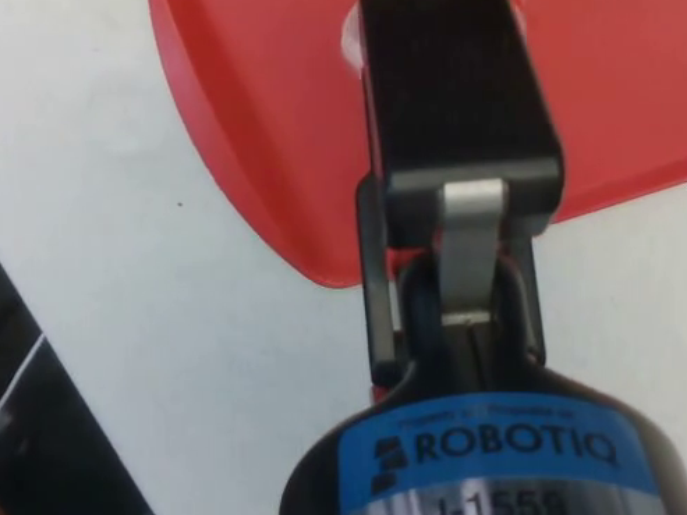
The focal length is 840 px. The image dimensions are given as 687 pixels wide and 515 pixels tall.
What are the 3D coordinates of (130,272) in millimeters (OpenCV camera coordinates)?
(-157, 11, 616)

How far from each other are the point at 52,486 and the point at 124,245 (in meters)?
1.28

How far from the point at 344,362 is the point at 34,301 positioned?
246 millimetres

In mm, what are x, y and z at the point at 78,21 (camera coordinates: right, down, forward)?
(-169, -150, 539)

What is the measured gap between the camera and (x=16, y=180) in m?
0.60

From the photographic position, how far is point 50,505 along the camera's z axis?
1736 mm

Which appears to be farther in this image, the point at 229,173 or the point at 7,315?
the point at 7,315

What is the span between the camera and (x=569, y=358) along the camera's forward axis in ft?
1.89

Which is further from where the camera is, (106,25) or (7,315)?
(7,315)

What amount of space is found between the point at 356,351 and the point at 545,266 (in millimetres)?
147

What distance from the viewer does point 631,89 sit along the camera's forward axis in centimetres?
48.7

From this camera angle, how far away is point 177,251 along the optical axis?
0.60 meters

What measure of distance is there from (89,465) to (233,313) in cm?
119.7

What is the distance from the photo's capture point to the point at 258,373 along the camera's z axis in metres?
0.64

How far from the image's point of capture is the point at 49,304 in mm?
643

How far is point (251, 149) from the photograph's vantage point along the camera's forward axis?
21.11 inches

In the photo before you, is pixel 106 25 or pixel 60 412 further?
pixel 60 412

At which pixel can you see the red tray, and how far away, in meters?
(248, 91), 0.532 meters
